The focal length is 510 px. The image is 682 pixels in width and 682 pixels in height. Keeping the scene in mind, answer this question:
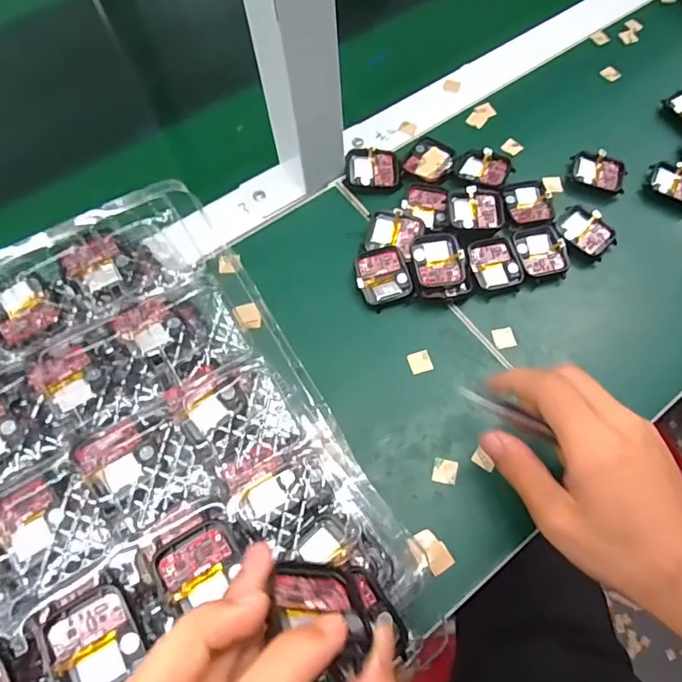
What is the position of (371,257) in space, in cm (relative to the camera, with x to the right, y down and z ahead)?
(2.4, -6.2, 38.2)

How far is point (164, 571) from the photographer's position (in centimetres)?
23.6

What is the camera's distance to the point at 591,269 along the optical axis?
0.384m

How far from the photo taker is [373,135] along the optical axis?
1.464 feet

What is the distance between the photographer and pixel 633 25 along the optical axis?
19.37 inches

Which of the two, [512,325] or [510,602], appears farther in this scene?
[510,602]

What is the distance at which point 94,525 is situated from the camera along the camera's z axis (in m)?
0.255

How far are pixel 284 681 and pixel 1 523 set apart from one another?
0.598ft

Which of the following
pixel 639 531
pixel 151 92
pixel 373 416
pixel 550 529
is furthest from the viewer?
pixel 151 92

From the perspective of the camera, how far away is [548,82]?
47.0 cm

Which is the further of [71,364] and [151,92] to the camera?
[151,92]

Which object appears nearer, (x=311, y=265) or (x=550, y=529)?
(x=550, y=529)

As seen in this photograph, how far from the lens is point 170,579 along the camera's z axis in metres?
0.235

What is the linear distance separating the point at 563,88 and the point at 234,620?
0.504 m

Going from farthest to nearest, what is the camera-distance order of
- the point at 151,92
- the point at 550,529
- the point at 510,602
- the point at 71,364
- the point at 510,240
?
the point at 151,92
the point at 510,602
the point at 510,240
the point at 71,364
the point at 550,529

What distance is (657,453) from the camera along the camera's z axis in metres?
0.243

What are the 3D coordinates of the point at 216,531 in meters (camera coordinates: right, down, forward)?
(-0.058, 0.090, 0.245)

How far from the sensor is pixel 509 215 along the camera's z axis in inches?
15.70

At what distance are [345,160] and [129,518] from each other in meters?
0.306

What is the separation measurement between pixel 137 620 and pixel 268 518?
0.226ft

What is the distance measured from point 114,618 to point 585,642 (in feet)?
1.343

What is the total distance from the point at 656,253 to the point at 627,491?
25.0 cm

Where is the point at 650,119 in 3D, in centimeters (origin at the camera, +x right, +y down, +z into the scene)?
(27.9, -19.9, 43.7)
